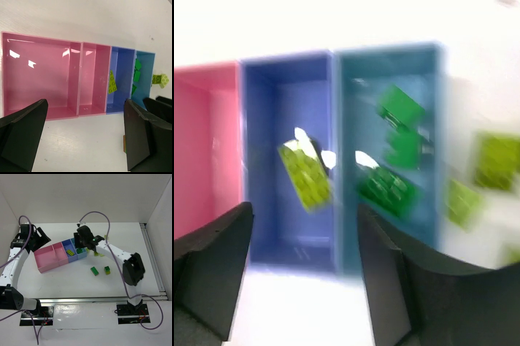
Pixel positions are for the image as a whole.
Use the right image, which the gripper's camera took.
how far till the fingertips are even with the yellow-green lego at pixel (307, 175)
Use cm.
8.7 cm

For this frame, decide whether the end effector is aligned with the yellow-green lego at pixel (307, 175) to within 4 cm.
no

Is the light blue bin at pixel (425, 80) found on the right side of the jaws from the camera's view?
yes

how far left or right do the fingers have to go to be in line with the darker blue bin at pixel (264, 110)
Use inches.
1.6 in left

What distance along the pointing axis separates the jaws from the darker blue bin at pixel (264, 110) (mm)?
135 mm

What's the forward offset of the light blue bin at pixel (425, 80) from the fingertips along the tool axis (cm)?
13.8 cm

